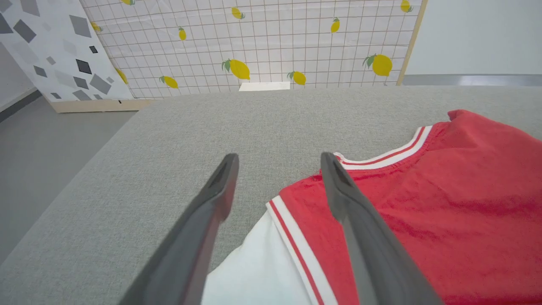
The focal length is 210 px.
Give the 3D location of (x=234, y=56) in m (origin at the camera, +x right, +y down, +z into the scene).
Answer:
(-0.149, -0.363, 0.858)

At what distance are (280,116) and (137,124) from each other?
10.39 inches

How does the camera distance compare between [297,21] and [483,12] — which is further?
[483,12]

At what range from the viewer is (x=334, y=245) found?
16.9cm

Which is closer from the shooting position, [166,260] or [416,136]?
[166,260]

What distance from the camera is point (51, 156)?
92.8 centimetres

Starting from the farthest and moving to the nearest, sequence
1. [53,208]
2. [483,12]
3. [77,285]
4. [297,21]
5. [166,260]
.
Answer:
1. [483,12]
2. [297,21]
3. [53,208]
4. [77,285]
5. [166,260]

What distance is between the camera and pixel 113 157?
30.3cm

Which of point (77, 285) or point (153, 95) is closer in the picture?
point (77, 285)

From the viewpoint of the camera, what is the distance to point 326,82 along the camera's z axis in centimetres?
90.4

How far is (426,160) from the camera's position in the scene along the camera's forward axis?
207 mm

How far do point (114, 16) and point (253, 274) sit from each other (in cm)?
104.9

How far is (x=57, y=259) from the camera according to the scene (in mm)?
193

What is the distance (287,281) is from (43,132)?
1.579 meters

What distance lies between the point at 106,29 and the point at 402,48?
46.83 inches

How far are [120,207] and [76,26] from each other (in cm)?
102.8

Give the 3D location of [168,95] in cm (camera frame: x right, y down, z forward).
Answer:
(-50.7, -23.7, 101.9)

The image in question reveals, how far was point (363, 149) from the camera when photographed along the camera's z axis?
0.836ft

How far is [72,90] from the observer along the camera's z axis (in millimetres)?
1049

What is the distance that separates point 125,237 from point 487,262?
0.316 metres

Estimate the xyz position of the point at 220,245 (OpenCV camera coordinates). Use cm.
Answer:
(-4.5, 9.4, 18.7)

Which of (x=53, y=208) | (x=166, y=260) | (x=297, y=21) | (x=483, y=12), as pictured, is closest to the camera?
(x=166, y=260)

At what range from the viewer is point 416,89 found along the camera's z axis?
375 mm
